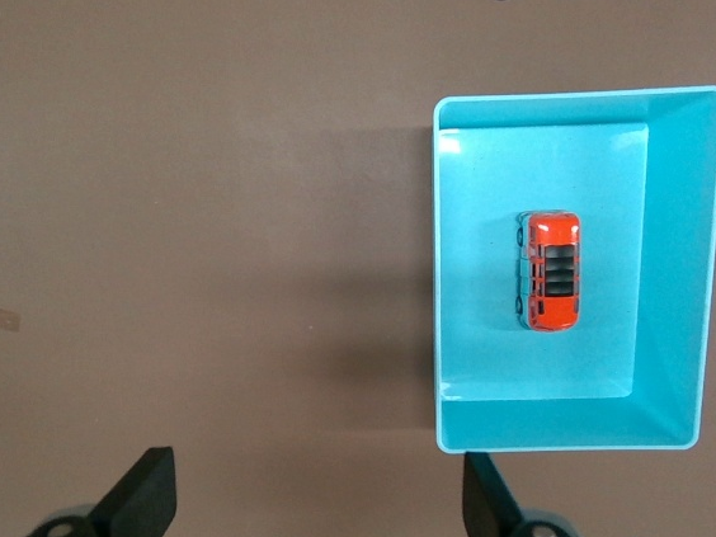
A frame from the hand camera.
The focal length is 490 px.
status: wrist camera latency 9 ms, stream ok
Camera distance of the spot at pixel (321, 151)? Give it in cm. Round it.
52 cm
From the camera's viewpoint, is the box at pixel (678, 271) closer in than the spot at pixel (47, 326)? (Y/N)
Y
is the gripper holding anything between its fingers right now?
No, there's nothing between the gripper's fingers.
Order the spot at pixel (494, 479) and the spot at pixel (221, 230) by distance to the camera: which is closest?
The spot at pixel (494, 479)
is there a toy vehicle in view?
Yes, there's a toy vehicle in view.
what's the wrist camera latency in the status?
The wrist camera latency is 9 ms.
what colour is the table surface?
The surface is brown.
Judging from the image, how far is the spot at pixel (521, 334) from the spot at pixel (494, 479)? Give it in cm. Round it.
43 cm
